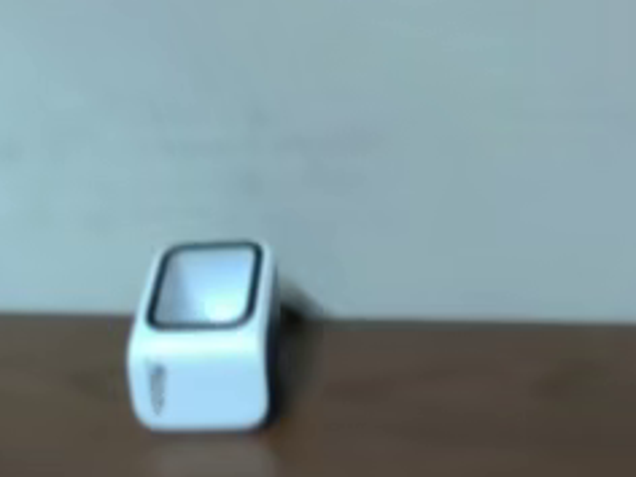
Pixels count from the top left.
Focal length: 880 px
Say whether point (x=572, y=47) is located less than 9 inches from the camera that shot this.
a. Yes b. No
b.
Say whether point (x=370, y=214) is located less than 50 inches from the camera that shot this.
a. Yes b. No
a.
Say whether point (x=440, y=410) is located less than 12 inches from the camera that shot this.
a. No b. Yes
a.
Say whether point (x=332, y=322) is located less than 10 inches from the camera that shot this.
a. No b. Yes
a.
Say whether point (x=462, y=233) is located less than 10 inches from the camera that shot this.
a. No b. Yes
a.
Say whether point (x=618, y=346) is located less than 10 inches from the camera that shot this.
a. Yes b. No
b.
